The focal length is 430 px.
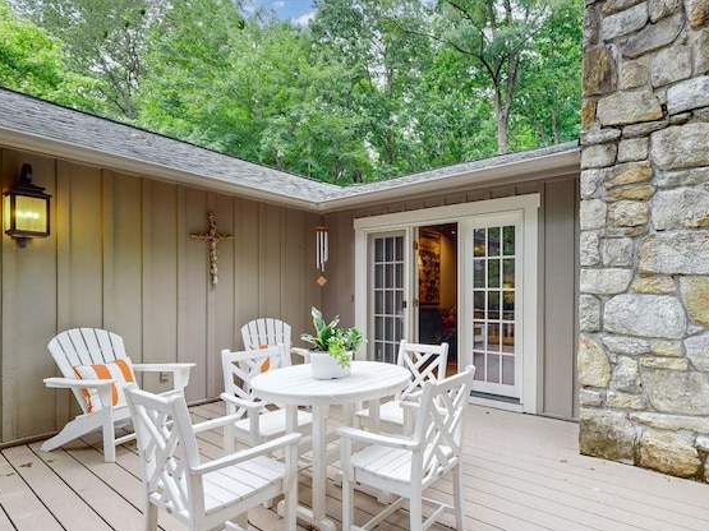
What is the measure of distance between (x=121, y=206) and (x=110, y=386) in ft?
5.62

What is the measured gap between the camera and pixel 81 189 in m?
3.75

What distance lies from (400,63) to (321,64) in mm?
2448

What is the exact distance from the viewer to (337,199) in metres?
5.12

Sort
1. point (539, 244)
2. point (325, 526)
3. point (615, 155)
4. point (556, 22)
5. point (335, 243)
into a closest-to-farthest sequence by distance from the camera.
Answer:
1. point (325, 526)
2. point (615, 155)
3. point (539, 244)
4. point (335, 243)
5. point (556, 22)

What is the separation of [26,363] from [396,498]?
302 cm

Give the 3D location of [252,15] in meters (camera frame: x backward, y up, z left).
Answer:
(-11.85, 6.81, 2.77)

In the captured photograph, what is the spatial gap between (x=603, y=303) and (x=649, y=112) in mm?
1343

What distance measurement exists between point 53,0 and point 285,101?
7022 millimetres

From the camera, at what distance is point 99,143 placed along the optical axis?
12.5 feet

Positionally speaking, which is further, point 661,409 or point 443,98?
point 443,98

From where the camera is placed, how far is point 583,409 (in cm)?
309

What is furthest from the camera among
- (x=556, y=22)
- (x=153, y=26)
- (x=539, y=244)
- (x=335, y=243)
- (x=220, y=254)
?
(x=153, y=26)

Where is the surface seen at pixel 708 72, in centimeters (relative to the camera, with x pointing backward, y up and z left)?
(-264, 123, -224)

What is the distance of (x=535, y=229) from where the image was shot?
400cm

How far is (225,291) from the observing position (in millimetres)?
4795

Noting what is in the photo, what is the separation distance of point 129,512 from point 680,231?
3695mm

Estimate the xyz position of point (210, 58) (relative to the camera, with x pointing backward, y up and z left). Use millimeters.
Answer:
(-11308, 5384, 3730)

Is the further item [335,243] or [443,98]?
[443,98]

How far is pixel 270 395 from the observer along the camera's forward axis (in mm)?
2197

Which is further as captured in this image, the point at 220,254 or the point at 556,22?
the point at 556,22

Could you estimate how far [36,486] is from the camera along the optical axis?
2661 millimetres

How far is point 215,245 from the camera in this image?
15.2 feet
